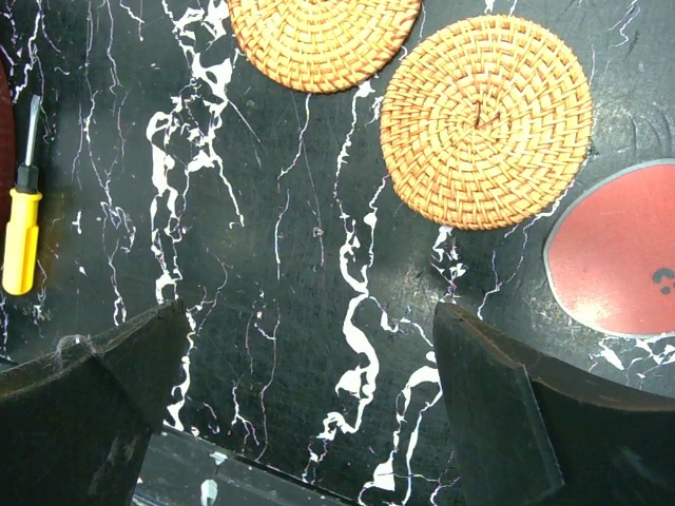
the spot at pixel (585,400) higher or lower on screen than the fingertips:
Lower.
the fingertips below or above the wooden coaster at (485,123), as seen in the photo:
Below.
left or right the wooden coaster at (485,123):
Right.
